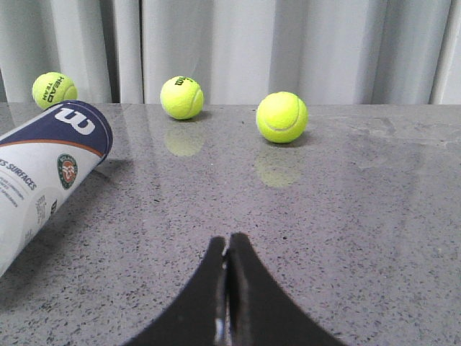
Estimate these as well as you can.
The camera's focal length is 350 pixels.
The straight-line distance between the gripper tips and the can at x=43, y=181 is 20.8 cm.
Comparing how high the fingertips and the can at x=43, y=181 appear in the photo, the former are lower.
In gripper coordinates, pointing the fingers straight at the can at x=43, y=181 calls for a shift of 14.2 cm to the left and 3.5 cm down.
